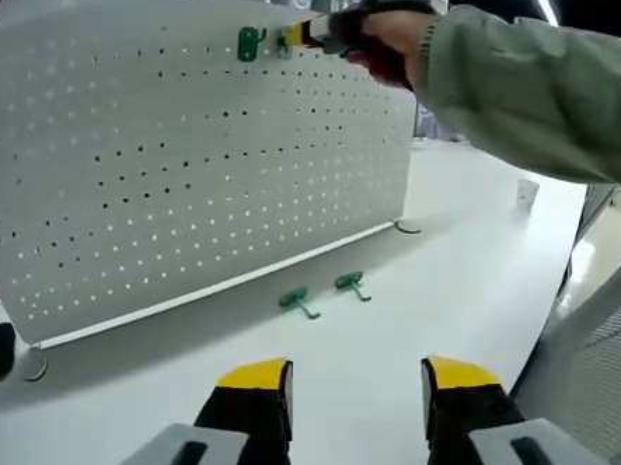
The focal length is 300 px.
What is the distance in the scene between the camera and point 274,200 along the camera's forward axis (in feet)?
1.322

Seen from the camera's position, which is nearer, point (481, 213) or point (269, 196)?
point (269, 196)

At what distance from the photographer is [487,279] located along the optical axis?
0.408 m

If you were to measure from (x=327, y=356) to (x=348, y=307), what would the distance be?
0.087m

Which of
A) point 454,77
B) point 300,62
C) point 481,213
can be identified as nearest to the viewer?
point 454,77

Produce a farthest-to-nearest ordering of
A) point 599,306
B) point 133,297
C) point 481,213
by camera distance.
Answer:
point 481,213 > point 133,297 > point 599,306

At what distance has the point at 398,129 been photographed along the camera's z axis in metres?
0.504

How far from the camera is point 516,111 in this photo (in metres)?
0.149

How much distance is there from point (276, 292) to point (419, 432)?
255 mm

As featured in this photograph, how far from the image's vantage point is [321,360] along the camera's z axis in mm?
291

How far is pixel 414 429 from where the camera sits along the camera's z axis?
0.681 feet

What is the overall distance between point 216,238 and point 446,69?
0.318 meters

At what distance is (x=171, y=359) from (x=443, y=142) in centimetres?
212.2

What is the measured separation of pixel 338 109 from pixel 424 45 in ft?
0.794

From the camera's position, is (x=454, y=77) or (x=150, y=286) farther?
(x=150, y=286)

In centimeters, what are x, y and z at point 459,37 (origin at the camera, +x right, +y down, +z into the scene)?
(9.6, -13.4, 15.1)

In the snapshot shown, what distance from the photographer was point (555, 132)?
139 millimetres

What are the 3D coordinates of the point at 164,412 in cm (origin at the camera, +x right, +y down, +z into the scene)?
(-14.4, 16.8, 21.8)

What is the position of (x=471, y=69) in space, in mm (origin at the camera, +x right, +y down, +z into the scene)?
(104, -110, 155)

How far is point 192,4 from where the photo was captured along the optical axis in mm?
231

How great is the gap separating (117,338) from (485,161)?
1646 mm

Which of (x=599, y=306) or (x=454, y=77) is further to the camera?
(x=599, y=306)

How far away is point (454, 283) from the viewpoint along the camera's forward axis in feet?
1.326
